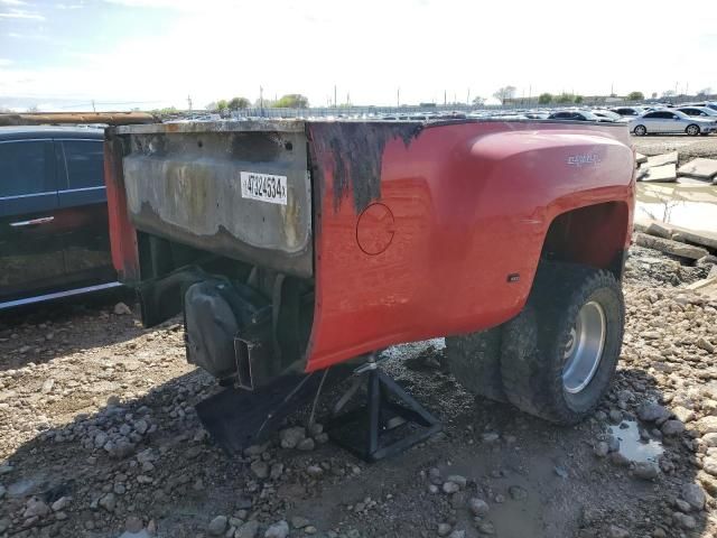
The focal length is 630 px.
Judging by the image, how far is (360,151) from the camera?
2.31 metres

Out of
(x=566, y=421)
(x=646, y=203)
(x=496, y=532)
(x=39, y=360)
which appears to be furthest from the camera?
(x=646, y=203)

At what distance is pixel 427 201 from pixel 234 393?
173cm

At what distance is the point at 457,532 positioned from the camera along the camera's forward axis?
2.70 metres

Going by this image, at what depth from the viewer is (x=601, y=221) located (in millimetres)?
3785

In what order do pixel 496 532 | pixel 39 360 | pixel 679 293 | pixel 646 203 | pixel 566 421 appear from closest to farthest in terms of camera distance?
pixel 496 532
pixel 566 421
pixel 39 360
pixel 679 293
pixel 646 203

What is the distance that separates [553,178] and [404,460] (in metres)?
1.59

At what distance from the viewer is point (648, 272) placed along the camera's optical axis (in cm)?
648

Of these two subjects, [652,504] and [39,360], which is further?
[39,360]

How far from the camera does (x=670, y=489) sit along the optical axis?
119 inches

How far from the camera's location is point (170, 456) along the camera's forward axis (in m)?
3.28

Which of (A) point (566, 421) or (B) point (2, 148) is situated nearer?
(A) point (566, 421)

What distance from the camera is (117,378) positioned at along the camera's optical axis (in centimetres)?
427

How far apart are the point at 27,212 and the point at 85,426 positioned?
7.00ft

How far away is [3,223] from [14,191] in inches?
11.0

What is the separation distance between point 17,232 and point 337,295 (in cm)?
362

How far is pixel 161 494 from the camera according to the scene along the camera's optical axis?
2973 mm

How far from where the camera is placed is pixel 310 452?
10.9 ft

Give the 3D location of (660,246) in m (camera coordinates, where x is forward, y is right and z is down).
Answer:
(7.43, 3.57, -0.27)

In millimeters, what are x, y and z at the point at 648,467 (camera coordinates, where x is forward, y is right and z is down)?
(3098, 1427, 980)

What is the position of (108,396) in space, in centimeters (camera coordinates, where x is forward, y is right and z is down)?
(402, -160, 81)

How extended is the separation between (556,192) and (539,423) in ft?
4.73

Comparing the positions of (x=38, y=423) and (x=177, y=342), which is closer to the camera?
(x=38, y=423)
